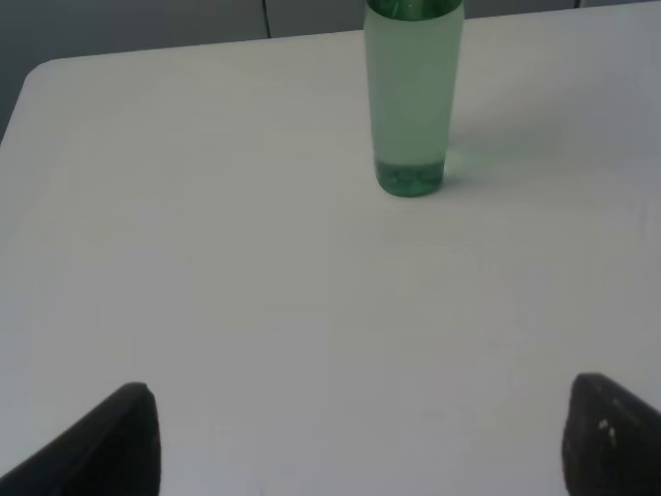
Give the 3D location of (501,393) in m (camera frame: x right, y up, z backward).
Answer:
(0.100, -0.085, -0.380)

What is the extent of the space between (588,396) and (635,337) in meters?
0.339

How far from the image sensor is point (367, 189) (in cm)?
48.9

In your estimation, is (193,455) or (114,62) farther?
(114,62)

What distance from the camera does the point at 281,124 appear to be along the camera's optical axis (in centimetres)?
53.8

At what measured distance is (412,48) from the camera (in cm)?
38.4

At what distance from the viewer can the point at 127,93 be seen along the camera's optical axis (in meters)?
0.564

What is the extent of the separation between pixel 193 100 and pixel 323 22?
27.3 centimetres

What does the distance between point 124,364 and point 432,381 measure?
193 mm

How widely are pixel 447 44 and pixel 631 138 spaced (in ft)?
0.711

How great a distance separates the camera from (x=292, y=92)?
22.18 inches

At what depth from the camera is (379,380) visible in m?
0.387

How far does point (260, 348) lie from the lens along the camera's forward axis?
0.403 meters

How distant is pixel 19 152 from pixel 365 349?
0.334 m

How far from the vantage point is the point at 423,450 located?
36.0 centimetres

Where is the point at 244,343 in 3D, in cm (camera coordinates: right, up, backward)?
(-6.0, -5.9, -40.5)

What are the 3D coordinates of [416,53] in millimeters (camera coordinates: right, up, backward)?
(49, 122, -387)

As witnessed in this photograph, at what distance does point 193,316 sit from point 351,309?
0.106 m

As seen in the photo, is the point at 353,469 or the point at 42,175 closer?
the point at 353,469

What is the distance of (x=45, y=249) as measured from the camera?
455 mm

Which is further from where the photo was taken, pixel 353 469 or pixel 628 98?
pixel 628 98
